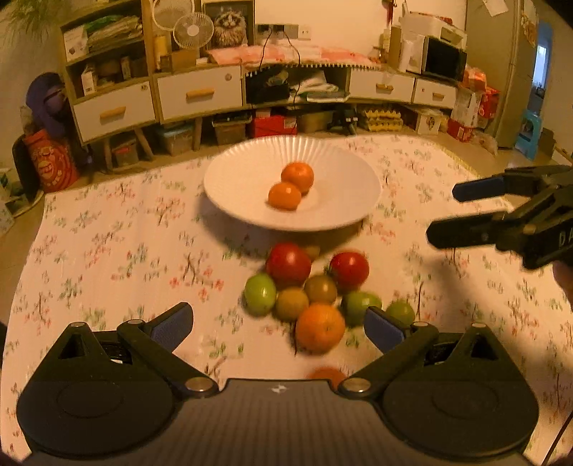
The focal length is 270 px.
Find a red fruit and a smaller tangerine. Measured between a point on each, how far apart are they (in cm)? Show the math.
Red fruit: at (289, 264), depth: about 22.7 cm
Smaller tangerine: at (285, 196), depth: about 29.5 cm
Difference across the image: about 7.1 cm
Depth difference = 29.5 - 22.7 = 6.8 cm
Total distance = sqrt(difference across the image^2 + depth difference^2) = sqrt(7.1^2 + 6.8^2) = 9.8 cm
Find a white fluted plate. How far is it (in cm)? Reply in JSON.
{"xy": [239, 177], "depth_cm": 32.8}
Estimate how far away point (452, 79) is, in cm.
119.7
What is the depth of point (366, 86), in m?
1.15
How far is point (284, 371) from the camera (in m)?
0.19
